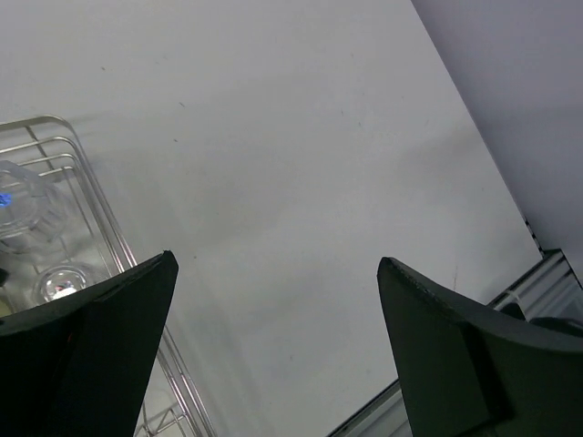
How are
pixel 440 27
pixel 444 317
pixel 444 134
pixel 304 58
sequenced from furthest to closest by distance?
pixel 440 27 > pixel 444 134 > pixel 304 58 > pixel 444 317

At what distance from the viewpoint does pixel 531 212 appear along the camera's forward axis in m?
0.723

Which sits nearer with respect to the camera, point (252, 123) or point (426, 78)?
point (252, 123)

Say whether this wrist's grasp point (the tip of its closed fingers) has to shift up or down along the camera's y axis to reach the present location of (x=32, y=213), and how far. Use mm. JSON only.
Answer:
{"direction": "up", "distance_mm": 24}

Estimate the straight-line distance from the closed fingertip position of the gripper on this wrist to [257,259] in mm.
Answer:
329

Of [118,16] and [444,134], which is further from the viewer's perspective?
[444,134]

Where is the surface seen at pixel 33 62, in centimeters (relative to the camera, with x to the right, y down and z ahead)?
(-30.9, -19.1, 42.4)

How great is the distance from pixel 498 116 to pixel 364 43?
309 millimetres

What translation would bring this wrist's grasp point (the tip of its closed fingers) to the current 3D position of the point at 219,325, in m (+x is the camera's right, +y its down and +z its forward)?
(-0.081, 0.111, 0.289)

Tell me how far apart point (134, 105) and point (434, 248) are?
502 millimetres

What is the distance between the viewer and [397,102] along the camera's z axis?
638 millimetres

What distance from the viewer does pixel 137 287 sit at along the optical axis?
0.370 feet

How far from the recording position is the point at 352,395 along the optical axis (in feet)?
1.584

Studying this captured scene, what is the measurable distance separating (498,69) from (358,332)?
561 mm

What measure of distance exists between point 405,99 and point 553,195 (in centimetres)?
34.3

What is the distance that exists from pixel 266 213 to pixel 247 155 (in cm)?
8.7

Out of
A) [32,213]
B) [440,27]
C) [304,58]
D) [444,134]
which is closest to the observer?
[32,213]

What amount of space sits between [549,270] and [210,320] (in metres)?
0.657

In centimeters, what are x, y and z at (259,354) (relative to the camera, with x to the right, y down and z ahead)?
(-3.9, 16.9, 44.9)

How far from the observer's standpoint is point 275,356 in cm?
45.6

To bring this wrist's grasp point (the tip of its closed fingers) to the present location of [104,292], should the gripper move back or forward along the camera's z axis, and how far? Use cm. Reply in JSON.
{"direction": "back", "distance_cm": 5.0}

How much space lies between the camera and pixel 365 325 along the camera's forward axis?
0.514 meters

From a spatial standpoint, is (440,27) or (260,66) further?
(440,27)

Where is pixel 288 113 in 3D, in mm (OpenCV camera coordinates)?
(-3, -164, 544)

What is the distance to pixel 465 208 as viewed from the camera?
64.3 cm

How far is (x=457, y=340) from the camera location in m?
0.081

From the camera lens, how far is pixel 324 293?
501 mm
